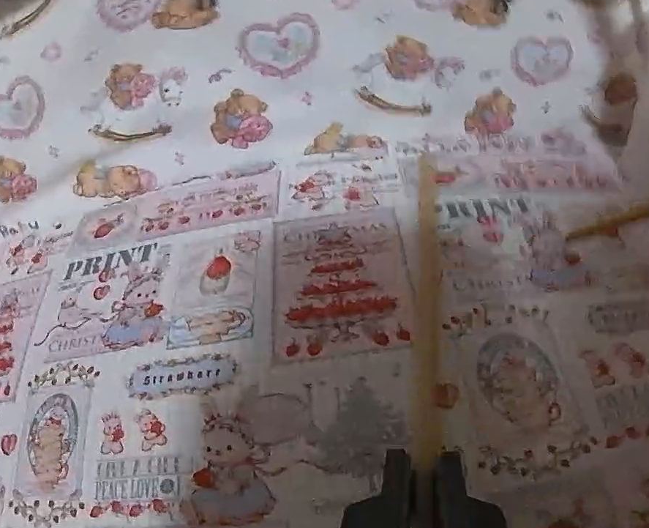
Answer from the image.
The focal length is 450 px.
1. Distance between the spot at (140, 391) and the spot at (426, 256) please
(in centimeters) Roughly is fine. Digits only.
12
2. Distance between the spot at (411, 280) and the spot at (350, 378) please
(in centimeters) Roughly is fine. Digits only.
5
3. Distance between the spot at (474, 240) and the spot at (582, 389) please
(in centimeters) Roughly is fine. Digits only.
8
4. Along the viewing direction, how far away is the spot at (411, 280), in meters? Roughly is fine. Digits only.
0.17
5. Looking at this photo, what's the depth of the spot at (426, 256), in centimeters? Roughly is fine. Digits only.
18
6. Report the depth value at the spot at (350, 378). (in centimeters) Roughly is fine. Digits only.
15
